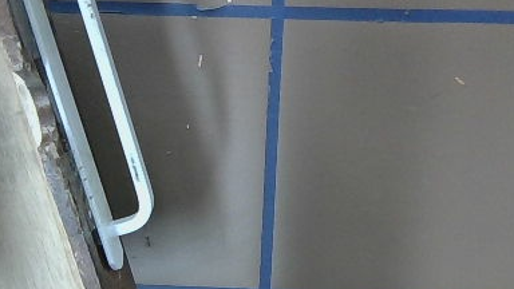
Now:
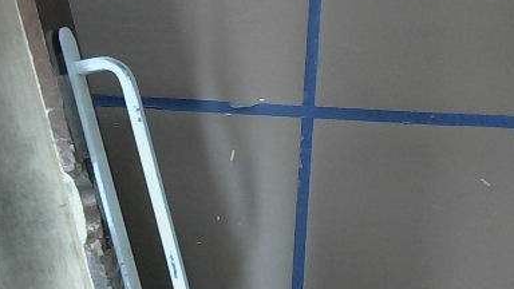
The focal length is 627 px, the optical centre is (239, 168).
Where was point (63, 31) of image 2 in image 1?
out of view
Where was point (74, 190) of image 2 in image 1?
[26, 93]
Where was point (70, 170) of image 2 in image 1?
[18, 70]
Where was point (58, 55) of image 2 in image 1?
out of view
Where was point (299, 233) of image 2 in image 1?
[270, 139]
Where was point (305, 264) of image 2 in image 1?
[278, 170]
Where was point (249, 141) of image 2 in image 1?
[217, 45]
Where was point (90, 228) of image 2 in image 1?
[44, 131]
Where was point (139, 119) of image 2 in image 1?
[92, 15]
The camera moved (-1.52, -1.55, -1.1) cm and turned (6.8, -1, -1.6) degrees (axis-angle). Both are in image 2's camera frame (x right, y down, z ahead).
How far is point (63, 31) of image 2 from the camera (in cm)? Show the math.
In image 1: out of view, so can't triangulate
Depth: about 35.3 cm
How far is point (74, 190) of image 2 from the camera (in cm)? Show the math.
In image 1: (26, 93)
Lens distortion: small
Corrected for the turn = (26, 93) rotated by (-6.8, 1, 1.6) degrees = (41, 162)
Parallax in x = 41 - 74 = -33 px
Pixels from centre = 41 - 239 = -198 px
Depth = (focal length * move right - pixels from centre * move ahead) / parallax = (627 * (-1.52) - (-198) * (-1.1)) / (-33) = (-953.04 - 217.8) / (-33) = -1170.84 / (-33) = 35.5 cm
